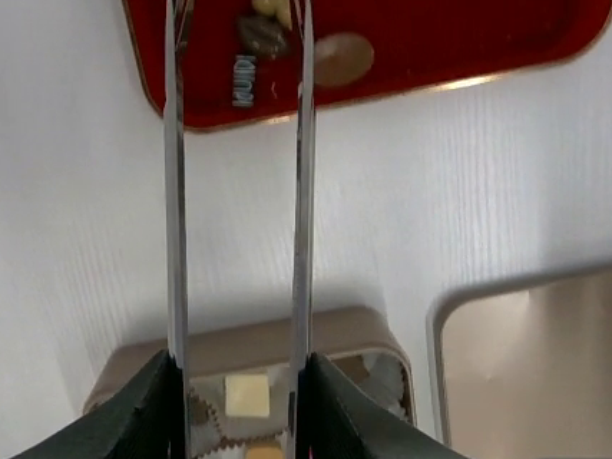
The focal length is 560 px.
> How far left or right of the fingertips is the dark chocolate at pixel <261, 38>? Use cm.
Looks like 1.0 centimetres right.
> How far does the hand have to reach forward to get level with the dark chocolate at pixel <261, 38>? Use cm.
Still 20.2 centimetres.
